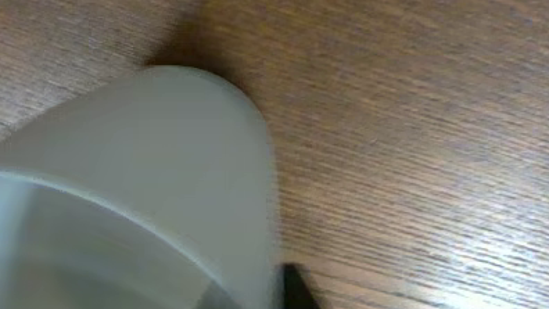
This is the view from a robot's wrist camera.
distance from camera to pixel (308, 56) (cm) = 13
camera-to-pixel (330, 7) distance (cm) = 12
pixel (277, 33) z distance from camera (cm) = 13
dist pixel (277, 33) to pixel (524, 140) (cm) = 8
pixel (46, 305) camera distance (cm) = 12
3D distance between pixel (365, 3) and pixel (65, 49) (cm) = 9
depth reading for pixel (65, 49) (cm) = 14
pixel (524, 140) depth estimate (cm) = 13
